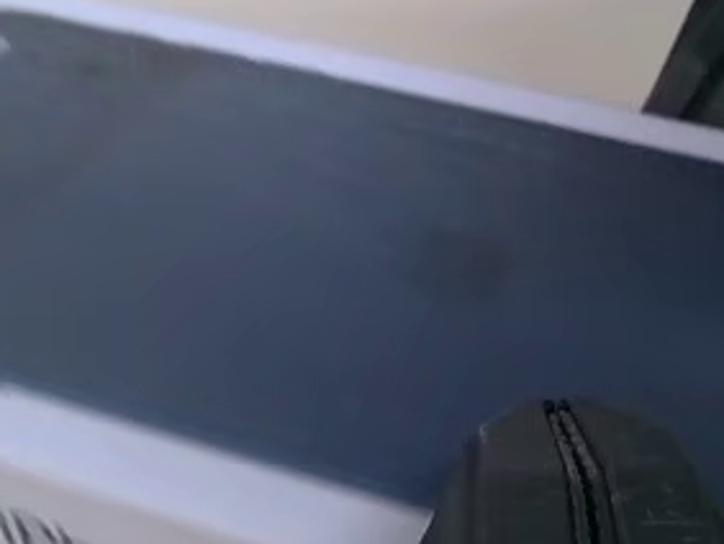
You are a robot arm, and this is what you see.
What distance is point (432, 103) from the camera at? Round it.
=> 16 centimetres
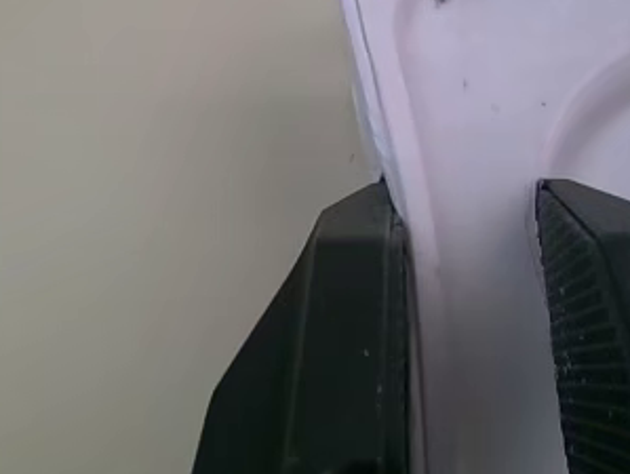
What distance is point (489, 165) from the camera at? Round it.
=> 10 centimetres
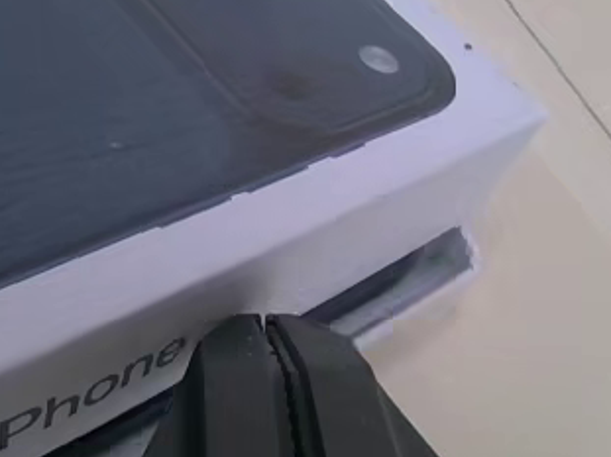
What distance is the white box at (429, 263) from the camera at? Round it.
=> 15 centimetres
